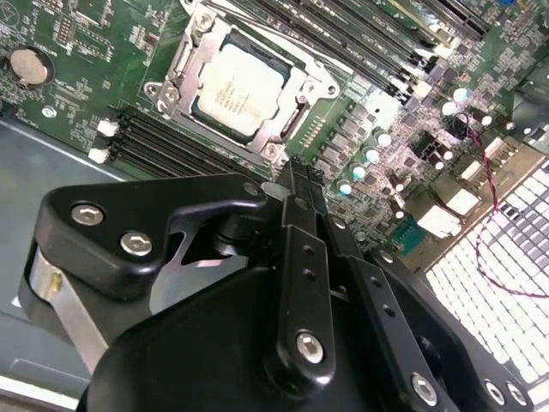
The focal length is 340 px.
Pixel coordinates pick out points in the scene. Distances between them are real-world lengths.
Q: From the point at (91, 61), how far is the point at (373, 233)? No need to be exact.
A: 9 inches
